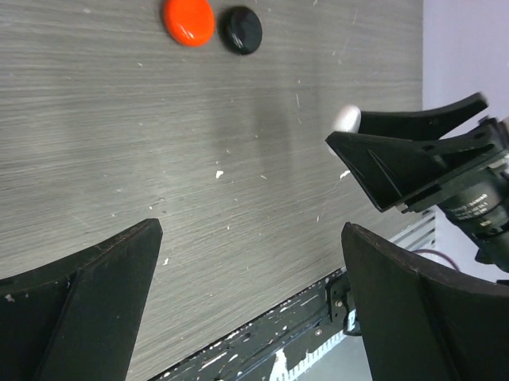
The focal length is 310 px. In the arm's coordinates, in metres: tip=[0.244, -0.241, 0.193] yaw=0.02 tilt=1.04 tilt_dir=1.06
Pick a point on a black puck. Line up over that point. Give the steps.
Black puck: at (239, 24)
Where the gripper would land: (126, 202)
Gap right in the picture ≈ 0.104 m
Gap up in the picture ≈ 0.181 m
Picture right, in the arm's axes = (cos(yaw), sin(yaw)) = (cos(0.02), sin(0.02)) = (1.000, 0.020)
Picture up, in the arm's axes = (-sin(yaw), cos(yaw)) = (-0.020, 1.000)
Move = gap right × picture right + gap up × picture up = 0.104 × (1.000, 0.020) + 0.181 × (-0.020, 1.000) = (0.100, 0.183) m
Target = tip + move = (0.244, -0.241) + (0.100, 0.183) = (0.344, -0.058) m
Distance to move = √(0.100² + 0.183²) = 0.209 m
Lined up to begin with (within 0.02 m)? 0.209 ≥ 0.02, so no
